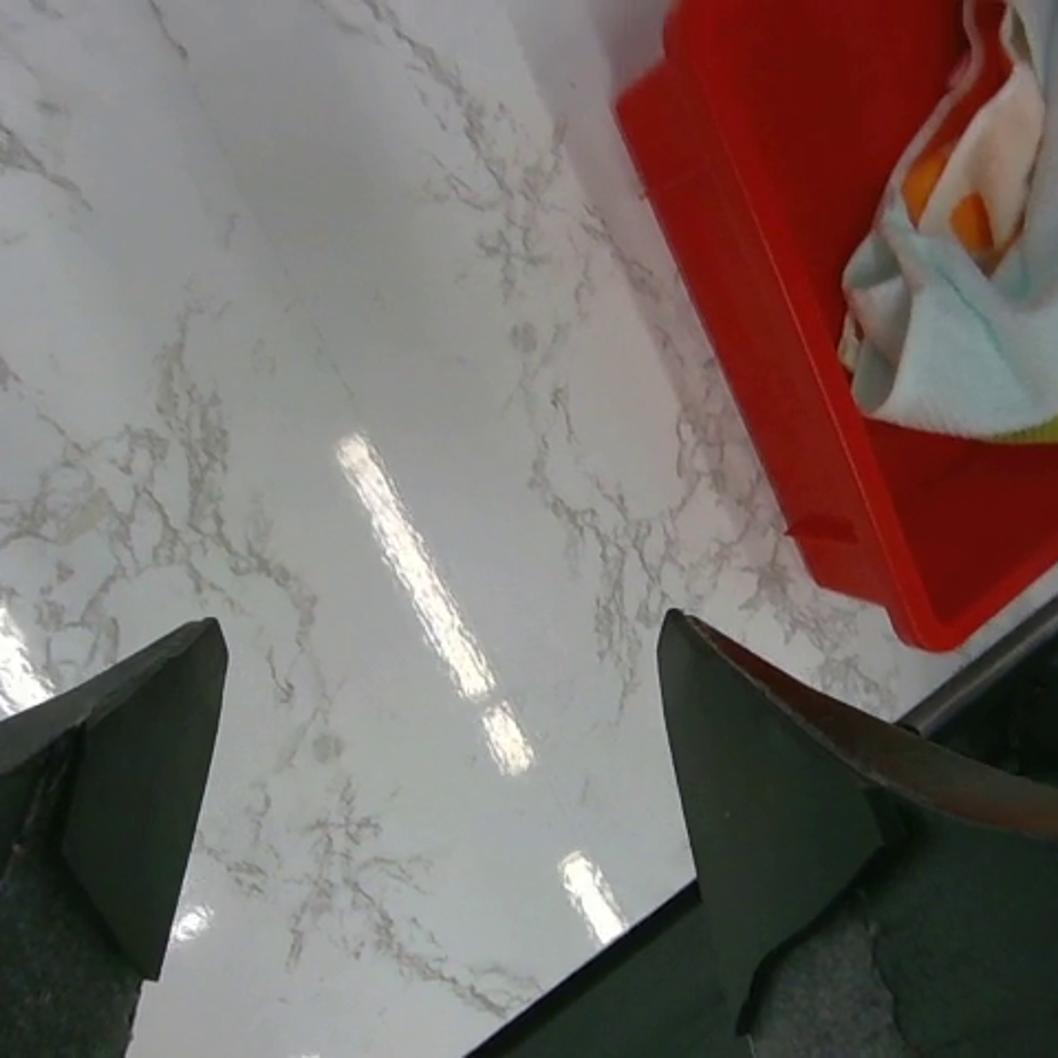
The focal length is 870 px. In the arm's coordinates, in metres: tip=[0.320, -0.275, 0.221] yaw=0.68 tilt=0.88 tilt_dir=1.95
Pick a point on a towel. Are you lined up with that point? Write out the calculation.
Towel: at (995, 270)
Spot straight below the gripper: (263, 555)
Offset right in the picture ≈ 0.347 m
Offset up in the picture ≈ 0.133 m
Picture right, in the arm's axes = (cos(yaw), sin(yaw)) = (cos(0.68), sin(0.68)) = (0.778, 0.629)
Picture up, in the arm's axes = (-sin(yaw), cos(yaw)) = (-0.629, 0.778)
Move = offset right × picture right + offset up × picture up = 0.347 × (0.778, 0.629) + 0.133 × (-0.629, 0.778) = (0.186, 0.322) m
Target = tip + move = (0.320, -0.275) + (0.186, 0.322) = (0.506, 0.047) m
Distance to move = √(0.186² + 0.322²) = 0.372 m
Lined up (within 0.02 m)? 0.372 ≥ 0.02, so no
